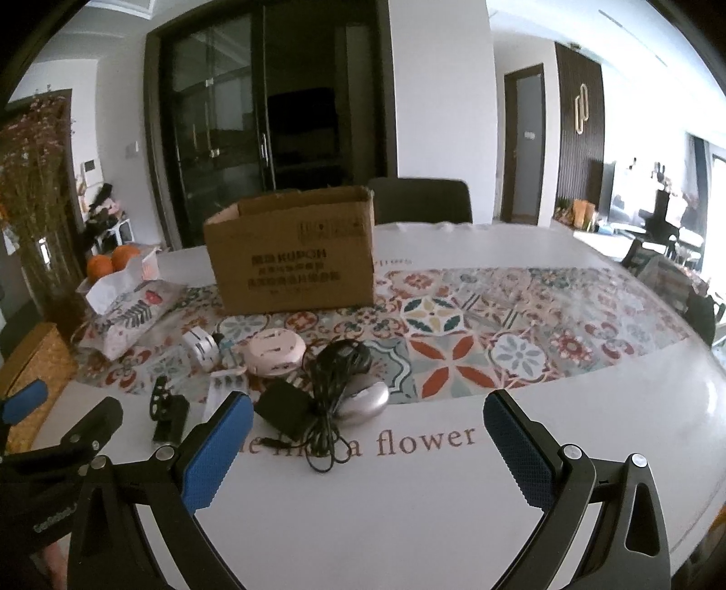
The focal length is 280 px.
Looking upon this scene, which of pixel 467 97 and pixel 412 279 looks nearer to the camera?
pixel 412 279

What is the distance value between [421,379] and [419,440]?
7.5cm

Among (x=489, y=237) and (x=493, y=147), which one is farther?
(x=493, y=147)

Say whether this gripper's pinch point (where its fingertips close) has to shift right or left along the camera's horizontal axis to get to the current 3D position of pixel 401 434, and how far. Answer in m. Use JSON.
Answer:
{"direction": "right", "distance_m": 0.029}

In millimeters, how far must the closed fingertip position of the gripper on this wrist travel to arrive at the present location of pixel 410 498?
123

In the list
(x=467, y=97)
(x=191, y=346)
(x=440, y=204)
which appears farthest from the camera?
(x=467, y=97)

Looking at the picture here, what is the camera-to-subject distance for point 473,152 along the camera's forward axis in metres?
1.32

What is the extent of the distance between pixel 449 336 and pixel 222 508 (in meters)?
0.31

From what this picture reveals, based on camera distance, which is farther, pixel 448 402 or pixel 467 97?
pixel 467 97

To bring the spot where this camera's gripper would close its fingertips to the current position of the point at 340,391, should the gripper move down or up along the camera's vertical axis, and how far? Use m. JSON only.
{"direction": "down", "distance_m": 0.031}

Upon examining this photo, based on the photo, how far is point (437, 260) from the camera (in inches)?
21.03

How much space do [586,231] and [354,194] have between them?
2627mm

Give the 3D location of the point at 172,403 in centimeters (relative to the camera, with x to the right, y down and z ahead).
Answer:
(-20.2, 9.4, 22.8)

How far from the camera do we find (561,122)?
1.70 meters

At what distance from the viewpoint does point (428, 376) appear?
0.29 metres

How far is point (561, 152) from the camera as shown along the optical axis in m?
1.86

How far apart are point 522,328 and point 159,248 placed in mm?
2060

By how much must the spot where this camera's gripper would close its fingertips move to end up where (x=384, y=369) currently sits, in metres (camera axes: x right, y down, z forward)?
(0.018, 0.025, 0.170)

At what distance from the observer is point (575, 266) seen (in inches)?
20.02

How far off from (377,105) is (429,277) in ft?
4.70

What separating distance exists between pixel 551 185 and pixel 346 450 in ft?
9.95

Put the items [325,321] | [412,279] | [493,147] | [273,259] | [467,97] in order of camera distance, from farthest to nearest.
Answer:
[493,147] → [467,97] → [412,279] → [325,321] → [273,259]

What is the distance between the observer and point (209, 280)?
20.55 inches

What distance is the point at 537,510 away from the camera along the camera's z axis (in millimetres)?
151

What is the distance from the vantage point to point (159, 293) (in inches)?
15.73

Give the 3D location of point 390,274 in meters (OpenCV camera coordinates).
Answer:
(0.042, -0.067, 0.489)

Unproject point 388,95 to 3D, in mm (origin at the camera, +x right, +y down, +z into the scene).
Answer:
(111, -1133, 1140)
